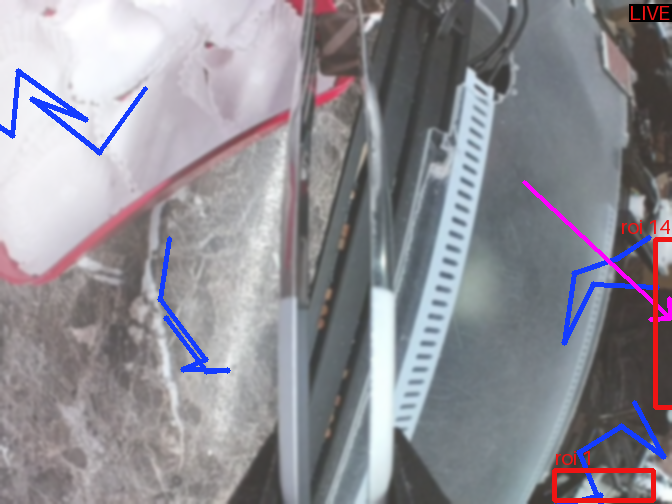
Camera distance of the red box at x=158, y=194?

0.127 m from the camera.

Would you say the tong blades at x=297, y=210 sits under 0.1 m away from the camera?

yes

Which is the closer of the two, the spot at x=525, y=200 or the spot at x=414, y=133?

Should be the spot at x=414, y=133.

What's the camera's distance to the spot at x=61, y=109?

About 0.137 m from the camera.

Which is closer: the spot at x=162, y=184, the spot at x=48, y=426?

The spot at x=162, y=184 is closer to the camera.

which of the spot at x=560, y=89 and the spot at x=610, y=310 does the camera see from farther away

The spot at x=610, y=310, by depth.

